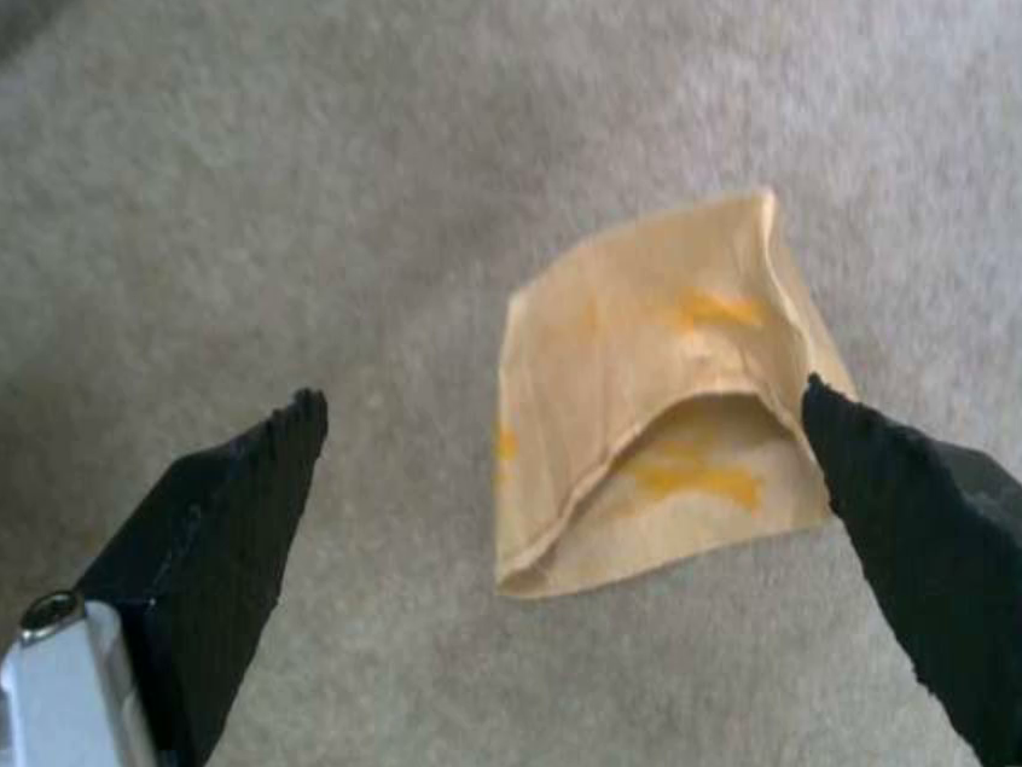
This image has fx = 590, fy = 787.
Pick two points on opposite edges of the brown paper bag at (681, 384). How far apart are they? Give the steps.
Real span: about 13.2 cm
Edge pixels: (496, 437), (832, 342)
Span in the image = sqrt((832 - 496)^2 + (437 - 342)^2) = 349 px
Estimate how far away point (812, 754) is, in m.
0.263
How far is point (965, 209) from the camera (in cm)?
28.6
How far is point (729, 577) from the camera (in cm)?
28.1
